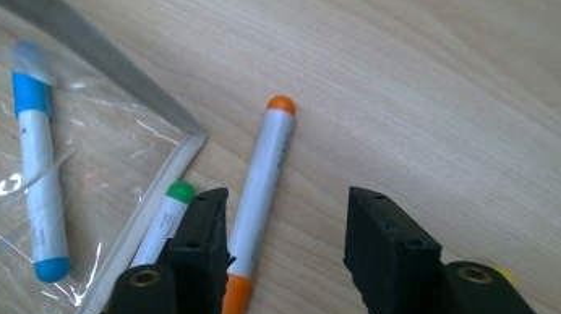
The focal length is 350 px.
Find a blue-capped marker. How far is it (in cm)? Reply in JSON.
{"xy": [31, 109], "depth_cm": 18.3}
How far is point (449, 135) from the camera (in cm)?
17.3
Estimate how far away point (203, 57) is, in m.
0.195
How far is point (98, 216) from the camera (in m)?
0.184
